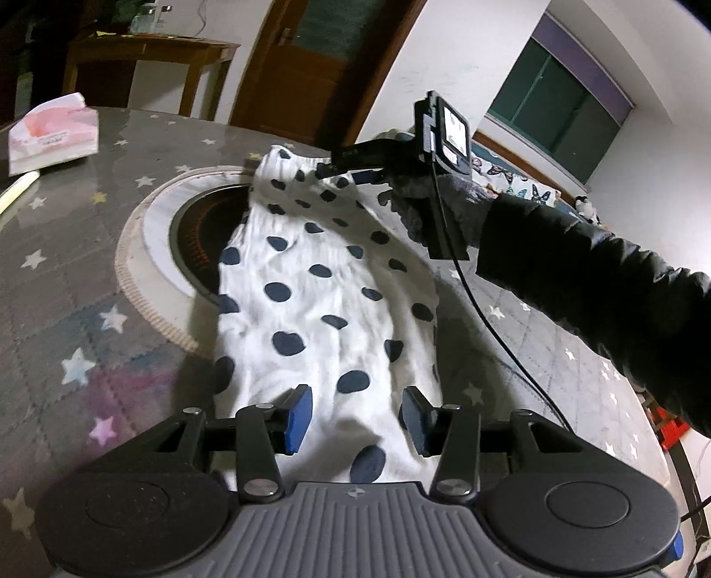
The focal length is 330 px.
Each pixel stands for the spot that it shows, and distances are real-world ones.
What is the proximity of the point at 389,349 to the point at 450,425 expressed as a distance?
0.502 feet

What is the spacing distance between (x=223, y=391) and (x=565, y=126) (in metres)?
3.90

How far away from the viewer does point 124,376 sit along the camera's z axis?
0.15 metres

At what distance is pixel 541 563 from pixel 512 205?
1.054ft

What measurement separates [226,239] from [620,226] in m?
3.78

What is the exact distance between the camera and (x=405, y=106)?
6.276ft

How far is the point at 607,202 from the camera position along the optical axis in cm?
274.2

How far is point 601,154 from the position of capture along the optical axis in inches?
108.69

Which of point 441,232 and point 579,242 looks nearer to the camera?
point 579,242

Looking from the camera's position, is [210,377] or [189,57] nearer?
[210,377]

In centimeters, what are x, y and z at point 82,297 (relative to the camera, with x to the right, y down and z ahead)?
(-19.2, -1.1, 17.1)

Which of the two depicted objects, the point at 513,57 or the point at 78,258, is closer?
the point at 78,258

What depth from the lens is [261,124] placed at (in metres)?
2.04

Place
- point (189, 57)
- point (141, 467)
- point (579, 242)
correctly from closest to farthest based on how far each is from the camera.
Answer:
point (141, 467) < point (579, 242) < point (189, 57)

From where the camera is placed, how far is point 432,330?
288mm

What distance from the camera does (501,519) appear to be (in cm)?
4.6

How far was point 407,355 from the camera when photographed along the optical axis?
0.810ft

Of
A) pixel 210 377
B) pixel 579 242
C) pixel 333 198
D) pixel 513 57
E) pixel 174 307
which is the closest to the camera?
pixel 210 377

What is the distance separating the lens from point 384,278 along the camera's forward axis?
12.28 inches

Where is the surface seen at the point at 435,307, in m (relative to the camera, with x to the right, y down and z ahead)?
(0.073, -0.005, 0.310)

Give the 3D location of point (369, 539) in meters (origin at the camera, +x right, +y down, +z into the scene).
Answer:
(0.002, 0.037, 0.045)

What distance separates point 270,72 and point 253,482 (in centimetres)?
248.5

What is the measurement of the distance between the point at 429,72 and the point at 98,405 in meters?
2.38
